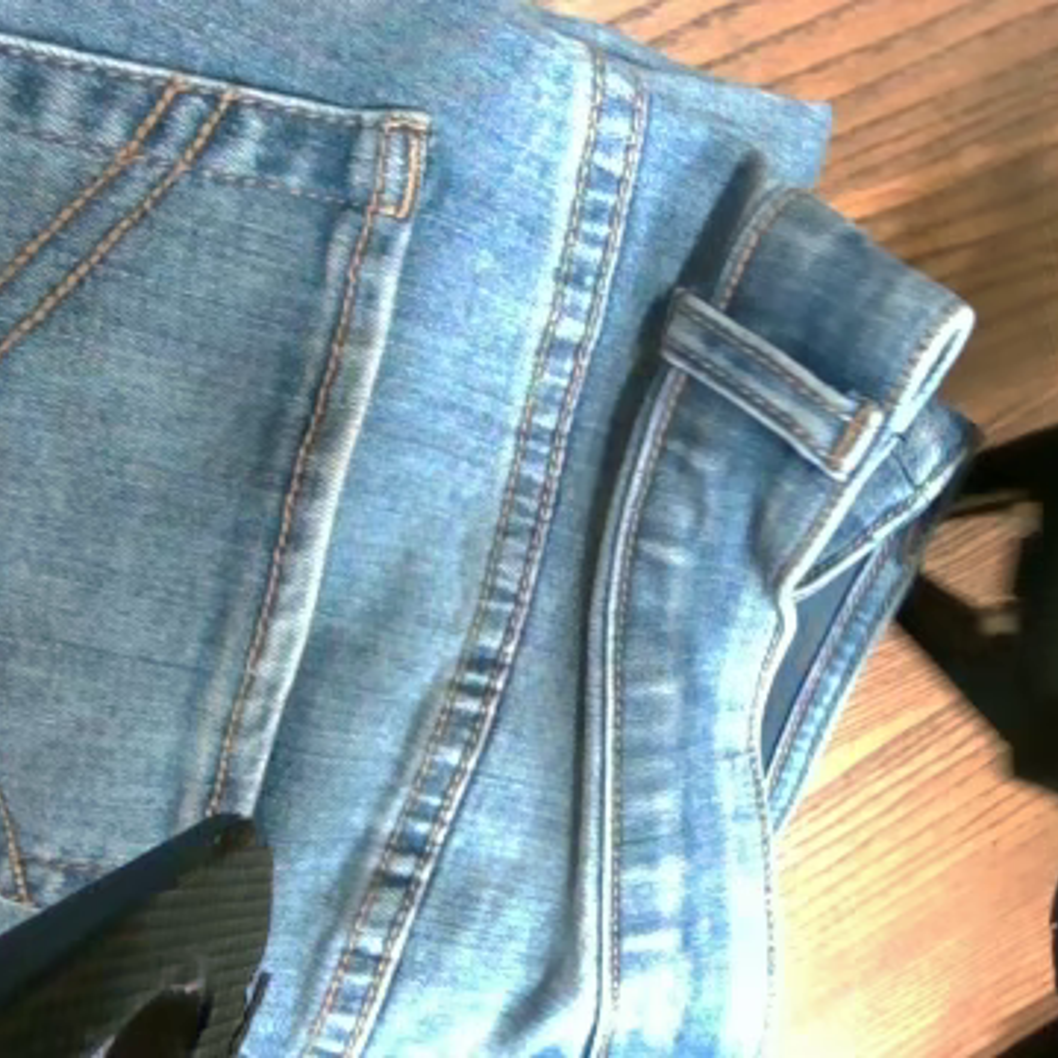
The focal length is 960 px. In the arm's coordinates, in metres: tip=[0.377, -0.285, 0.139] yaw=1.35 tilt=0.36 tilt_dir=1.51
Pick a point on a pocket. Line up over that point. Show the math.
Pocket: pixel (69, 245)
Going straight down, the gripper lands at: (487, 528)
Error right in the picture: about -0.058 m
Error up in the picture: about 0.053 m
Picture right, in the arm's axes = (cos(yaw), sin(yaw)) = (cos(1.35), sin(1.35)) = (0.219, 0.976)
Picture up, in the arm's axes = (-sin(yaw), cos(yaw)) = (-0.976, 0.219)
Move = error right * picture right + error up * picture up = -0.058 * (0.219, 0.976) + 0.053 * (-0.976, 0.219) = (-0.064, -0.045) m
Goal = tip + move = (0.377, -0.285) + (-0.064, -0.045) = (0.313, -0.330) m
Distance to move = sqrt((-0.064)^2 + (-0.045)^2) = 0.078 m
Already lined up (within 0.02 m)? 0.078 >= 0.02, so no
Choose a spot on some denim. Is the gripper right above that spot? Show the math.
Denim: pixel (351, 445)
Going straight down, the gripper lands at: (487, 528)
Error right in the picture: about -0.023 m
Error up in the picture: about 0.019 m
Picture right, in the arm's axes = (cos(yaw), sin(yaw)) = (cos(1.35), sin(1.35)) = (0.219, 0.976)
Picture up, in the arm's axes = (-sin(yaw), cos(yaw)) = (-0.976, 0.219)
Move = error right * picture right + error up * picture up = -0.023 * (0.219, 0.976) + 0.019 * (-0.976, 0.219) = (-0.024, -0.018) m
Goal = tip + move = (0.377, -0.285) + (-0.024, -0.018) = (0.353, -0.303) m
Distance to move = sqrt((-0.024)^2 + (-0.018)^2) = 0.030 m
Lined up (within 0.02 m)? 0.030 >= 0.02, so no
